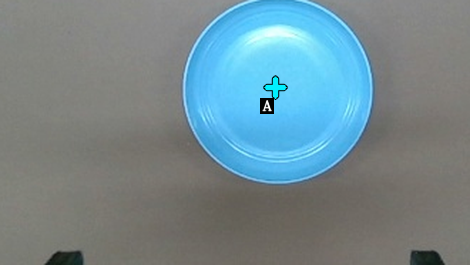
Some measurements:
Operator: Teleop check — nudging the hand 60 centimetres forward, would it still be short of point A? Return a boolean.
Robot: False
